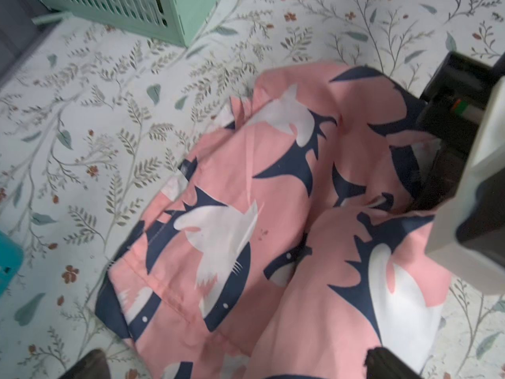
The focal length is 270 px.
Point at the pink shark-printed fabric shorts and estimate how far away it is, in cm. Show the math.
Position in the image: (270, 272)
Edges: (174, 176), (431, 343)
Size in the image = sqrt((431 - 174)^2 + (343 - 176)^2) = 306 px
Real size: about 24.2 cm
Depth = focal length * real size / size in the image = 270 * 24.2 / 306 = 21.4 cm
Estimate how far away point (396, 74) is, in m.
0.310
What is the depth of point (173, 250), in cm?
23.6
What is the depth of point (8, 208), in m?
0.289
